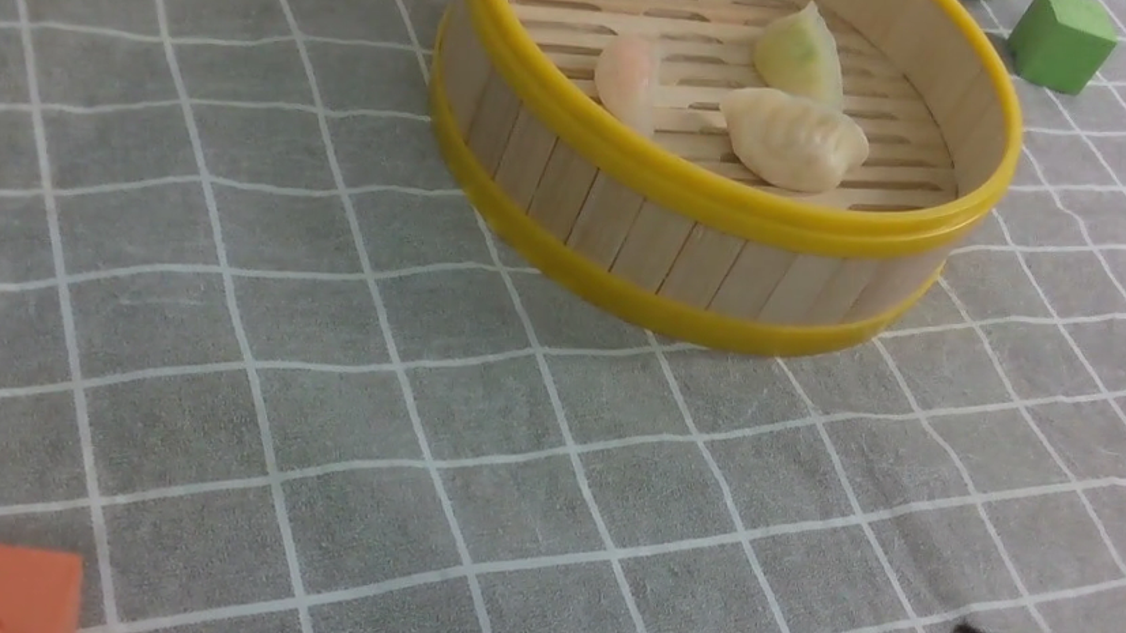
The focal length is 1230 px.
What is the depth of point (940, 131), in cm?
50.7
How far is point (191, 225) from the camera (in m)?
0.41
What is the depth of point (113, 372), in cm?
36.7
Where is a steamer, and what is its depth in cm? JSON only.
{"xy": [711, 219], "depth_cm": 40.5}
